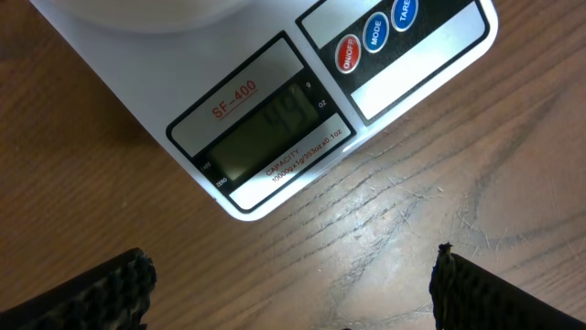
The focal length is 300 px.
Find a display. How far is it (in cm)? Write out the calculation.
Position in the image: (273, 128)
Opposite edges: (220, 169), (308, 101)
Span in the image = sqrt((308 - 220)^2 + (169 - 101)^2) = 111 px
Actual span ≈ 5.2 cm
Depth = focal length * actual span / span in the image = 300 * 5.2 / 111 = 14.1 cm
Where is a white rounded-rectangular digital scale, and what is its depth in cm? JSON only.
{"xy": [261, 92], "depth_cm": 13.0}
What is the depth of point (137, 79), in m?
0.125
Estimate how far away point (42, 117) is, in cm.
15.1
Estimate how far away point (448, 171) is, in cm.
16.3
